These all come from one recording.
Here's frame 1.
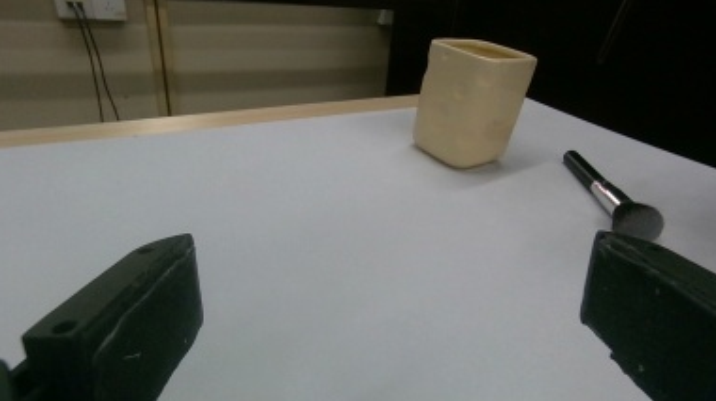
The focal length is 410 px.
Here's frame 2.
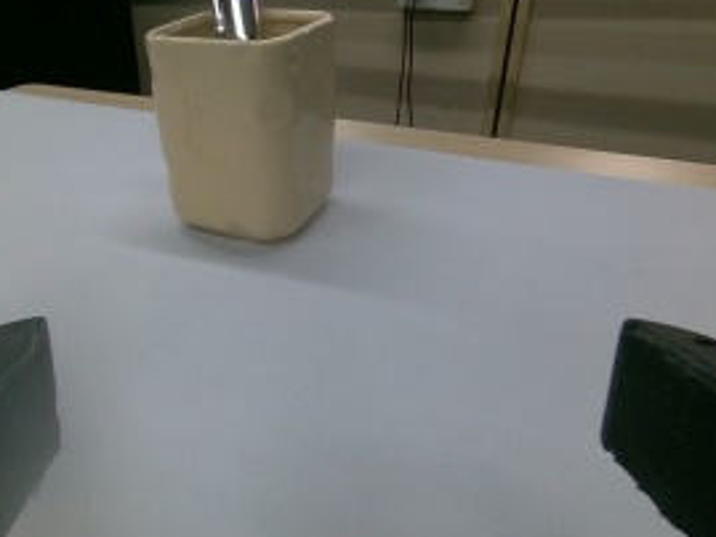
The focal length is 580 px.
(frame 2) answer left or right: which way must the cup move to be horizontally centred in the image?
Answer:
right
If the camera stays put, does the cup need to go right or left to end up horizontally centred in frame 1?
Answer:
left
